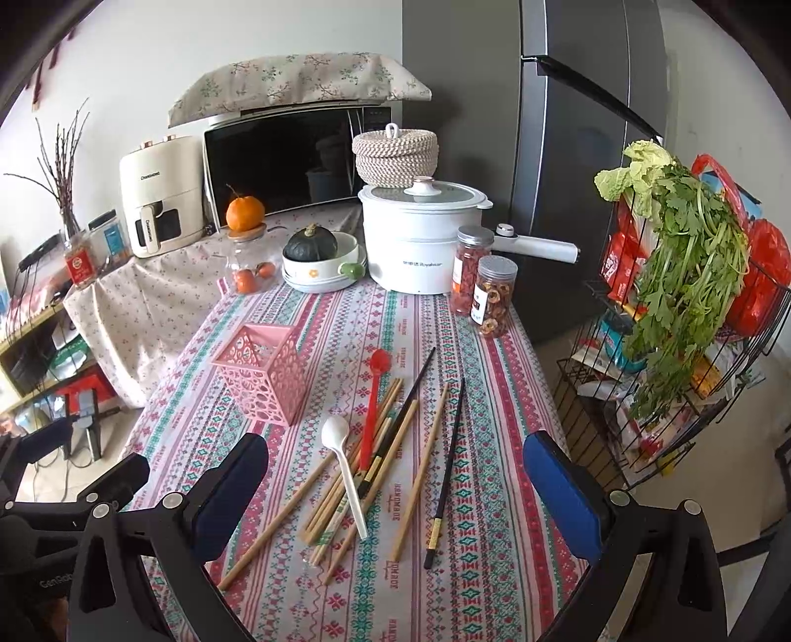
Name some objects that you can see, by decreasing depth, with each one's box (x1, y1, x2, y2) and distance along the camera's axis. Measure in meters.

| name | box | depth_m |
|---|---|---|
| glass jar | [226, 224, 275, 294] | 0.569 |
| white bowl | [283, 232, 359, 283] | 0.566 |
| white bowl | [282, 246, 367, 294] | 0.545 |
| dark green pumpkin | [283, 224, 338, 262] | 0.523 |
| orange pumpkin | [226, 191, 265, 233] | 0.490 |
| white electric pot | [358, 177, 492, 294] | 0.459 |
| glass jar | [449, 225, 494, 315] | 0.422 |
| red spoon | [359, 349, 391, 470] | 0.422 |
| glass jar | [470, 255, 518, 338] | 0.416 |
| wooden chopstick | [218, 378, 402, 591] | 0.384 |
| white spoon | [321, 415, 368, 540] | 0.321 |
| wooden chopstick | [322, 400, 418, 586] | 0.294 |
| pink plastic basket | [212, 324, 307, 426] | 0.294 |
| black chopstick | [357, 347, 436, 500] | 0.283 |
| wooden chopstick | [388, 383, 449, 562] | 0.270 |
| wooden chopstick | [298, 379, 403, 544] | 0.256 |
| wooden chopstick | [309, 418, 392, 566] | 0.237 |

